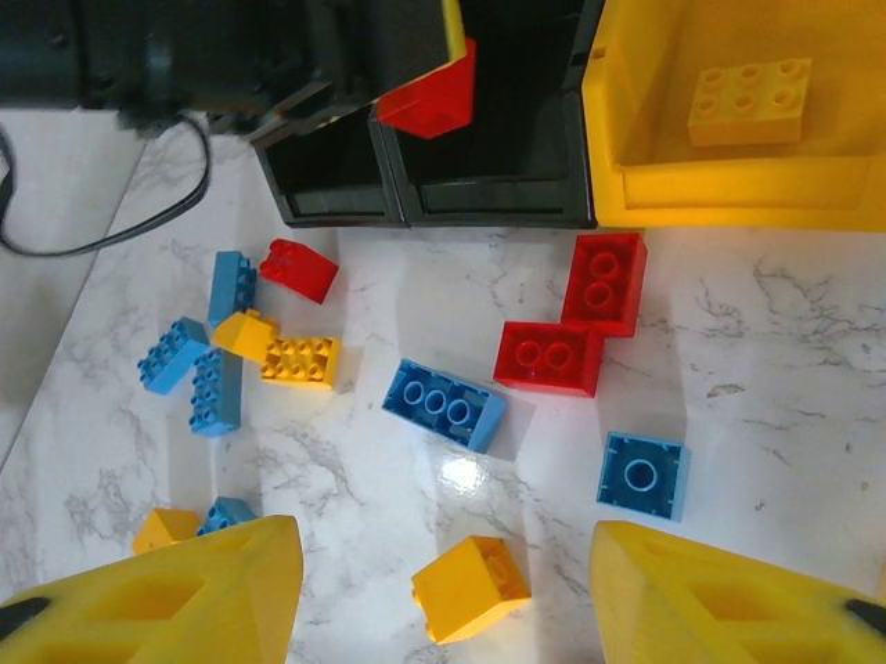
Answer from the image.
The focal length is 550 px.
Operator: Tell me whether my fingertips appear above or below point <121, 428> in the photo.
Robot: The fingertips appear below point <121, 428> in the photo.
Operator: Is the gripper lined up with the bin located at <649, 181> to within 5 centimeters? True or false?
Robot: False.
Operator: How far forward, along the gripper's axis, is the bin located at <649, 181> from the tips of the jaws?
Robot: I'd say 18.5 centimeters.
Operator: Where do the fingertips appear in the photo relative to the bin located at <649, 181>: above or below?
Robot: The fingertips appear below the bin located at <649, 181> in the photo.
